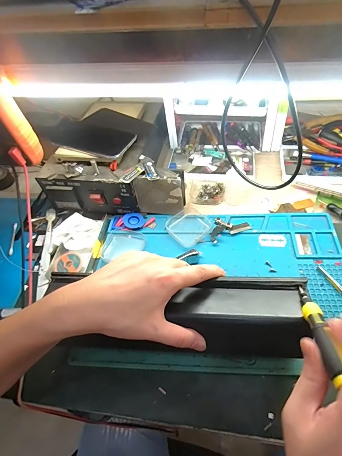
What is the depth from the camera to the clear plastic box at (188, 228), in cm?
45.9
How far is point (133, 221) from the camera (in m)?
0.470
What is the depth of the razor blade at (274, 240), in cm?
43.5
